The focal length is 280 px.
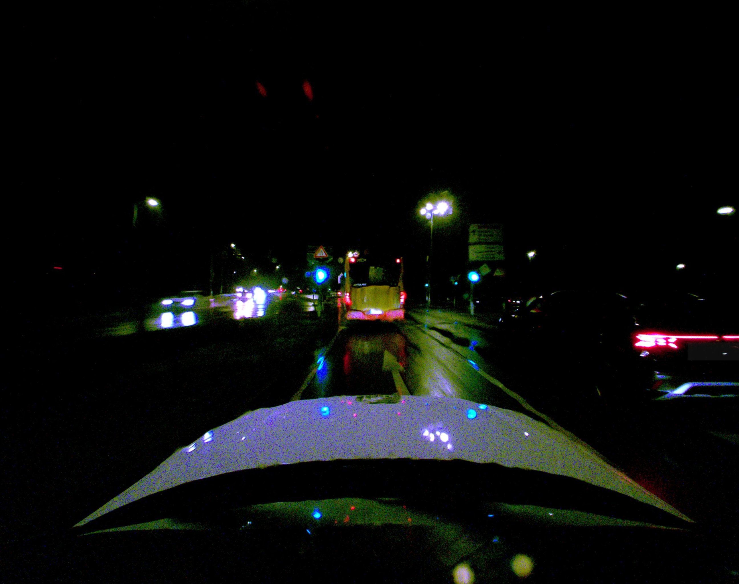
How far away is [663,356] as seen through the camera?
10.1ft

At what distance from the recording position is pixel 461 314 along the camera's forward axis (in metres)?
17.4

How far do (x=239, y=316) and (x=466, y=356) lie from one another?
10339mm

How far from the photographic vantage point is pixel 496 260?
1717 centimetres

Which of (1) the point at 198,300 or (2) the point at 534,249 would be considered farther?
(1) the point at 198,300

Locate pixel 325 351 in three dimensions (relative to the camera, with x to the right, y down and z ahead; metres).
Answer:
(-1.28, 1.59, 7.27)

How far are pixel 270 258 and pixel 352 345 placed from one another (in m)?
26.0

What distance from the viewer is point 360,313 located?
36.4 feet

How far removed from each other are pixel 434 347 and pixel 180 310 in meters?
20.4

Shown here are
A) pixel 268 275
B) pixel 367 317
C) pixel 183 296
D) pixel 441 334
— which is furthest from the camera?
pixel 183 296

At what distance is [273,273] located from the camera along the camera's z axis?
616 cm

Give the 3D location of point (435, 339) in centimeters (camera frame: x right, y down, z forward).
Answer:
(189, 149, 857)

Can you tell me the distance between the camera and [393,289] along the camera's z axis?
11.2m

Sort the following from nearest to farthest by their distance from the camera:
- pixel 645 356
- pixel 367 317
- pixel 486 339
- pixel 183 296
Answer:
1. pixel 645 356
2. pixel 486 339
3. pixel 367 317
4. pixel 183 296

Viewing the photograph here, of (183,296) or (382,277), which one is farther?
(183,296)

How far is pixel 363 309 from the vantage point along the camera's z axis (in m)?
11.1

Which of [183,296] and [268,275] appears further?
[183,296]

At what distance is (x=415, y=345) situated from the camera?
305 inches

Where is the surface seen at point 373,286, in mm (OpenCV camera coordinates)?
(-69, -147, 11140)

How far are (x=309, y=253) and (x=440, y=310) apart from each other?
1074cm

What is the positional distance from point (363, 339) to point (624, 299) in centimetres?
855

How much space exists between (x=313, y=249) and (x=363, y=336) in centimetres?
742

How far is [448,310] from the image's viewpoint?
20.3 meters
